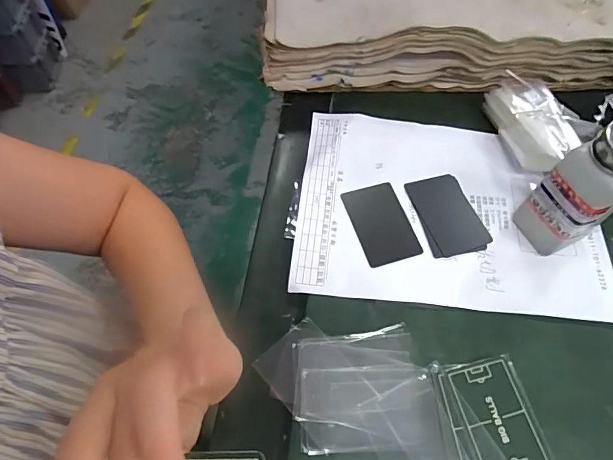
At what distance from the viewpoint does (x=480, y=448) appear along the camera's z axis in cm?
29.2

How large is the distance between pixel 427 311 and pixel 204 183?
117.5 centimetres

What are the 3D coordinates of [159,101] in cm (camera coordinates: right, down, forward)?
(-52.8, -46.5, 158.7)

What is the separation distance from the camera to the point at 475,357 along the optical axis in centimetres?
32.8

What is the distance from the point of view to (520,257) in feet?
1.254

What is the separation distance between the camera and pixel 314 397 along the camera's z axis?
317 millimetres

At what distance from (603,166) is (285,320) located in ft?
0.909

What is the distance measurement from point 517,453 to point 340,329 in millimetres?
158

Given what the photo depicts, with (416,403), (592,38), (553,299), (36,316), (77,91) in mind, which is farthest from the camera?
(77,91)

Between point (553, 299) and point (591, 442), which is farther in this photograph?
point (553, 299)

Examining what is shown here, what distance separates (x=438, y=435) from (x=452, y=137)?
30.4cm

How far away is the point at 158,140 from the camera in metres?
1.511

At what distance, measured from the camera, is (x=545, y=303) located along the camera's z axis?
13.97 inches

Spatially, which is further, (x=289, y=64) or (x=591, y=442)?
(x=289, y=64)

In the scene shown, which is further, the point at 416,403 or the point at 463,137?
the point at 463,137

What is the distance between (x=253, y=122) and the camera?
1.552 meters

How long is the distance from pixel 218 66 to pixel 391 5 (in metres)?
1.376

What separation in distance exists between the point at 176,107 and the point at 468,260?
1.425 m

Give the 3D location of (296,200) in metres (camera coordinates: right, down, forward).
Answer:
(-0.009, -0.029, 0.415)

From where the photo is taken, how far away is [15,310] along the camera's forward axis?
26.7 cm

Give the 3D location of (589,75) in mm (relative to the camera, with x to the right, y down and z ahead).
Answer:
(333, -181, 477)

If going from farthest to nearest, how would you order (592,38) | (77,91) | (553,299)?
(77,91), (592,38), (553,299)

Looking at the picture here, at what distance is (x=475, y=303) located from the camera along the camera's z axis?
14.07 inches
